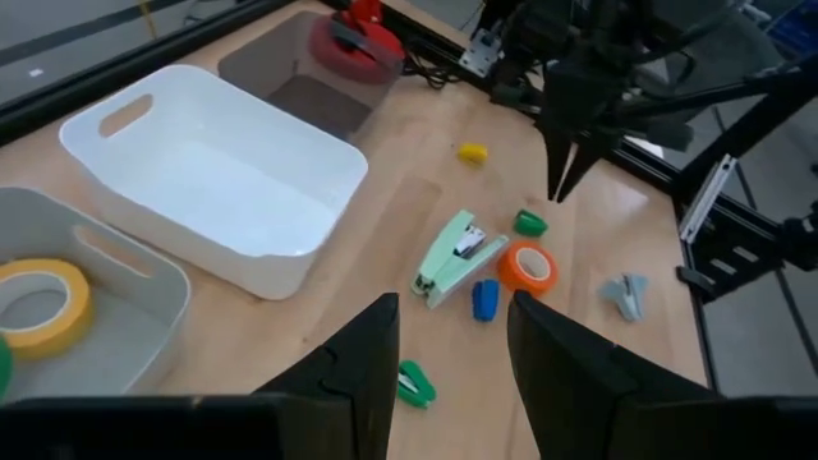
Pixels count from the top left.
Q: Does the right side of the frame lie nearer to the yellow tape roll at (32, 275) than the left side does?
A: No
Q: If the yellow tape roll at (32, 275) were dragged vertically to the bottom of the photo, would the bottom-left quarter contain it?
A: Yes
